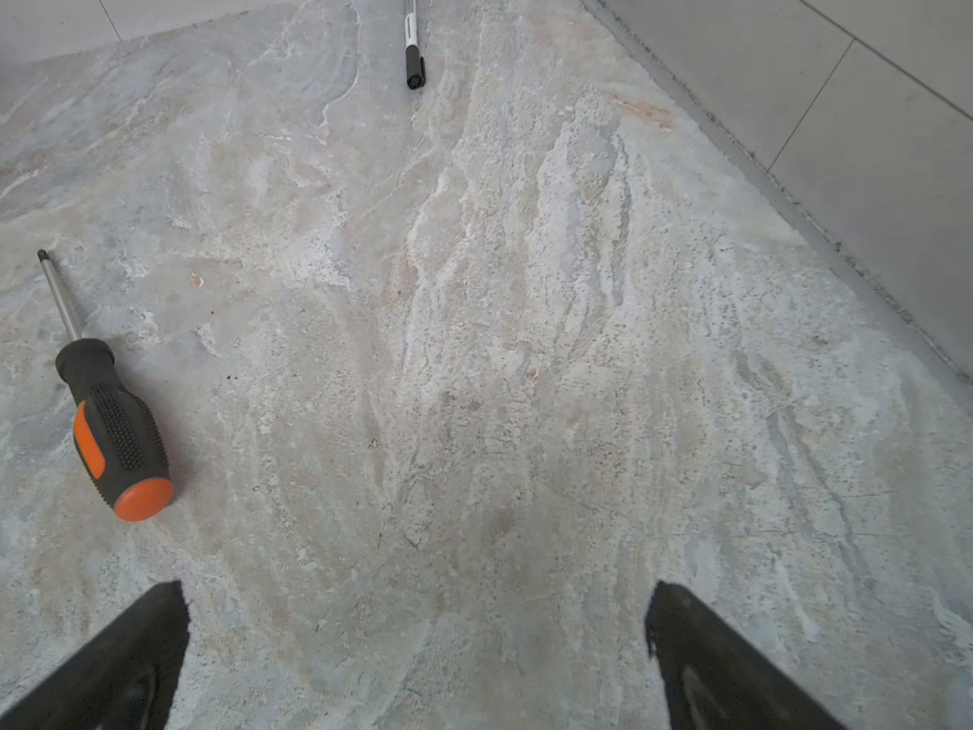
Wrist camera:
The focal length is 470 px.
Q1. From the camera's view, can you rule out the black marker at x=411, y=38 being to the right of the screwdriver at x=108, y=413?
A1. no

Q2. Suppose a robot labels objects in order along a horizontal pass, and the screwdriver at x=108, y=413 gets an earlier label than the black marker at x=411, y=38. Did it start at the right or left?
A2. left

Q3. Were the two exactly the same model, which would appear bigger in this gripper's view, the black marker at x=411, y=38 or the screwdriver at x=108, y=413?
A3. the screwdriver

